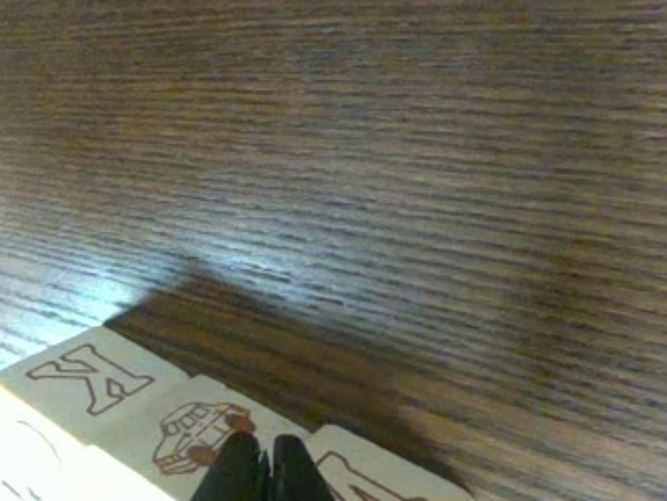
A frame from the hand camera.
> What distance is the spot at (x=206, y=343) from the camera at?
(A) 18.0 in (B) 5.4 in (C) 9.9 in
B
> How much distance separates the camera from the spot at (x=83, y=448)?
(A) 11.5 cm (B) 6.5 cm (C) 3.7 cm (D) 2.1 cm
A
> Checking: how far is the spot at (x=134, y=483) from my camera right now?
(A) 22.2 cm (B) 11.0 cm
B
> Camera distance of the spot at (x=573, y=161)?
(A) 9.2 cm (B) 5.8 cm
A
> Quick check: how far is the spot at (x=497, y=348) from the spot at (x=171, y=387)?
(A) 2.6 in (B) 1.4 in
A
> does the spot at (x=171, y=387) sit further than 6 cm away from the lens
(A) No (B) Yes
B
